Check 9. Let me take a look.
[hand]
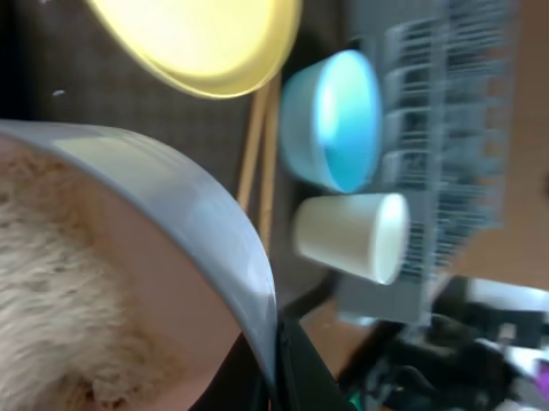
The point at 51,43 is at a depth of 0.173 m.
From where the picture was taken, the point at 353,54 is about 0.311 m away.
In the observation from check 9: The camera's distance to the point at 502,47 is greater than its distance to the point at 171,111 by 0.450 m.
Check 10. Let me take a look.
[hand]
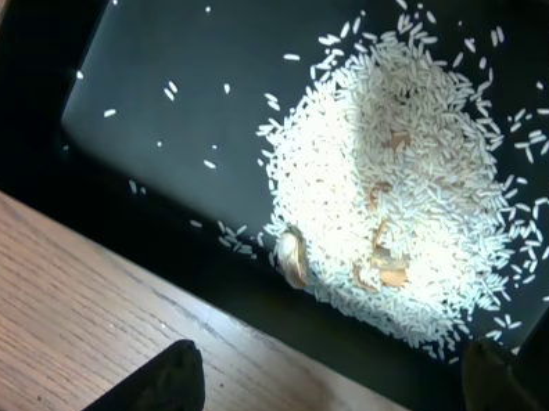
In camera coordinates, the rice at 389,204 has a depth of 0.198 m.
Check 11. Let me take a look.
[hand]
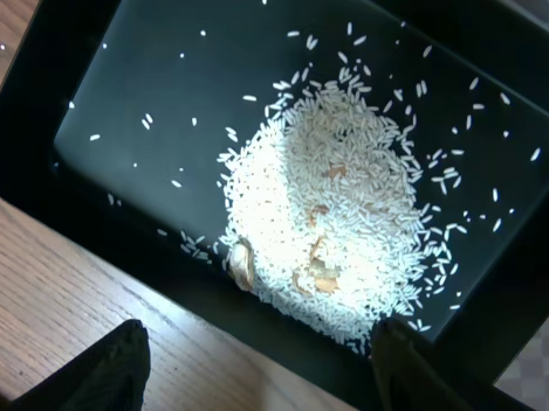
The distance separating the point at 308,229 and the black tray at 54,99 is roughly 0.154 m.
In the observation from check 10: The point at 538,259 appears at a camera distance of 0.197 m.
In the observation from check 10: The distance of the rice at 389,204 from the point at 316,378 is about 0.101 m.
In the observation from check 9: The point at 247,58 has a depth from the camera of 0.276 m.
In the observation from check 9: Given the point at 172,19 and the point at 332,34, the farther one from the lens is the point at 332,34.
